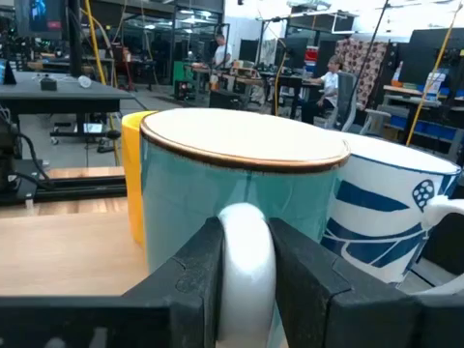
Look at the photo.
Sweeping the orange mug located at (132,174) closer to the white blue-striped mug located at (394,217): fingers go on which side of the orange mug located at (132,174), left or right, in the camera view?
left
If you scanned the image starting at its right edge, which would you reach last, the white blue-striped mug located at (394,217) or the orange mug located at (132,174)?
the orange mug
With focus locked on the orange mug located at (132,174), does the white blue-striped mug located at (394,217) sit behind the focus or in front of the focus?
in front of the focus
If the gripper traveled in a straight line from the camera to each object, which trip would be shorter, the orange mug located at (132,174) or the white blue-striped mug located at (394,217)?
the white blue-striped mug
